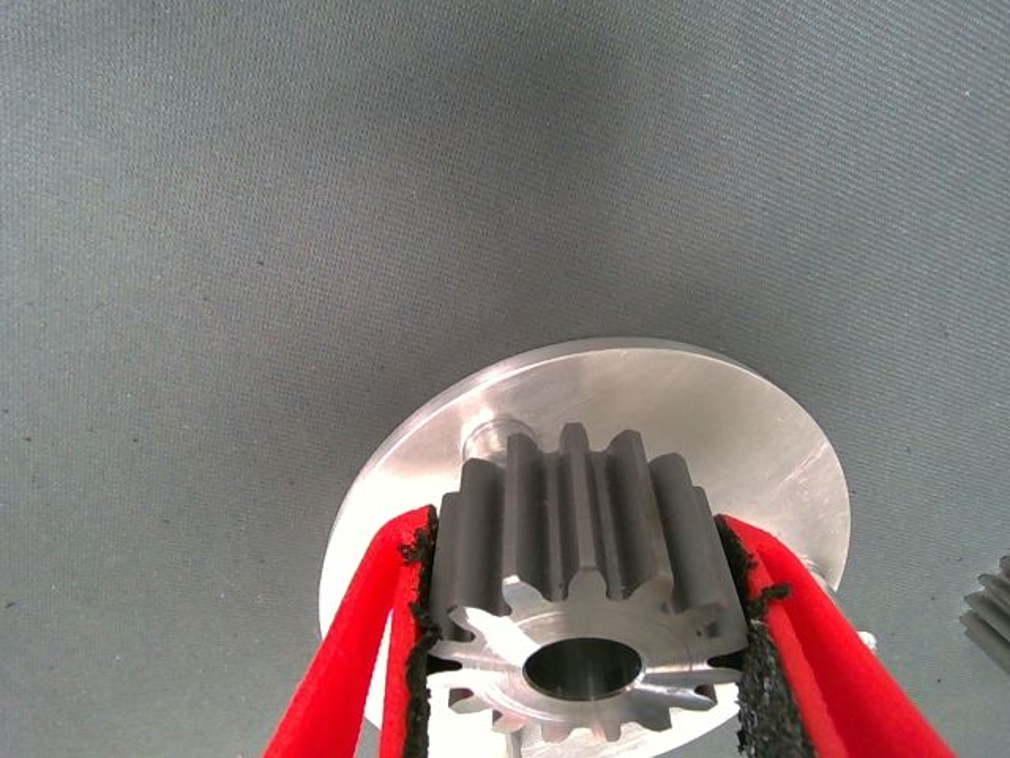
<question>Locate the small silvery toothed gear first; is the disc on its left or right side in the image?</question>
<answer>right</answer>
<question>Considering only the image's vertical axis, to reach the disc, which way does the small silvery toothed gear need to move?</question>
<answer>up</answer>
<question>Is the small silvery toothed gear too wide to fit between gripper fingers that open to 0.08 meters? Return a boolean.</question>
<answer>false</answer>
